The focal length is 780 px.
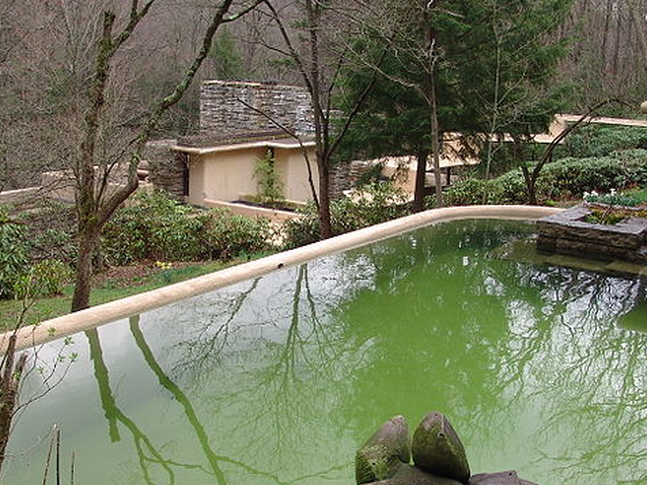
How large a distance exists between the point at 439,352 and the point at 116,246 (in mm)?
9054

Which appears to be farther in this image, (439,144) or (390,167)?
(390,167)

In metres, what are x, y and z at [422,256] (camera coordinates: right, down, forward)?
(1.28, 0.18, 10.14)

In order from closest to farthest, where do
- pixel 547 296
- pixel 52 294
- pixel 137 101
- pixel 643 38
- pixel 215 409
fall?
pixel 215 409
pixel 547 296
pixel 52 294
pixel 137 101
pixel 643 38

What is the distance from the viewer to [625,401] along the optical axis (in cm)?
613

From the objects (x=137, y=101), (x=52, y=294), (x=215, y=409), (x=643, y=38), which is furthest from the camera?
(x=643, y=38)

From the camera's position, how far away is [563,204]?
14.6 metres

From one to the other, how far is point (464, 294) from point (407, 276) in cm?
85

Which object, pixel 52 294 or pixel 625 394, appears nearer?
pixel 625 394

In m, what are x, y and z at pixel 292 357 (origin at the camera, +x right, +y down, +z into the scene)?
(-0.27, 1.02, 6.89)

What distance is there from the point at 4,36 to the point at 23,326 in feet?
48.6

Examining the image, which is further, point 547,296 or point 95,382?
point 547,296

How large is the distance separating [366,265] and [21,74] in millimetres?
12949

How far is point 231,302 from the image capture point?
25.5ft

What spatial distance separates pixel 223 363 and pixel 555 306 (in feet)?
12.1

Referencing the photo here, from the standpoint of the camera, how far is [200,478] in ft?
15.8

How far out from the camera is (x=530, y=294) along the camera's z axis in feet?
28.3

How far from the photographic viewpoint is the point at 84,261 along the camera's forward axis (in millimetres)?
7806

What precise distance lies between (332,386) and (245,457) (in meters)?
1.38

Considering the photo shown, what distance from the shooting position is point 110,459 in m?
4.94

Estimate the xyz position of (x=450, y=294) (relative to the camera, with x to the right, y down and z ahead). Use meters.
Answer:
(1.41, 0.58, 8.69)

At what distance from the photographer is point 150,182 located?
2687 cm

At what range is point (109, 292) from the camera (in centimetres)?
1040
